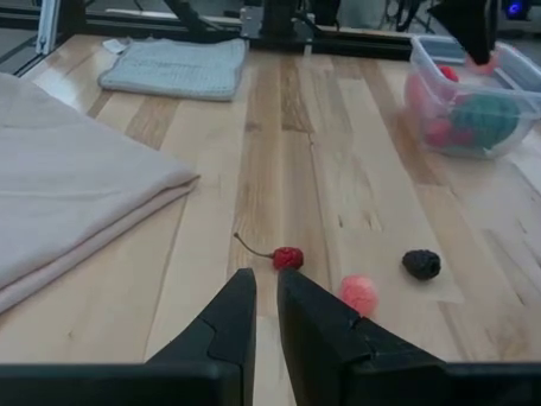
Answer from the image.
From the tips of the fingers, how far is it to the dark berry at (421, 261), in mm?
217 millimetres
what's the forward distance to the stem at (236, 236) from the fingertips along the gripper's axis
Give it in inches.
7 inches
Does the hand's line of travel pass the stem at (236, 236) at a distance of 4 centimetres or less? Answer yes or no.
no
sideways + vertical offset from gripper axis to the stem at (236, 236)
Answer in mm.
5 millimetres left; 70 millimetres down
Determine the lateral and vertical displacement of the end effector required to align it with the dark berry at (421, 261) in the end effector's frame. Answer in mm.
130 millimetres right; 75 millimetres down
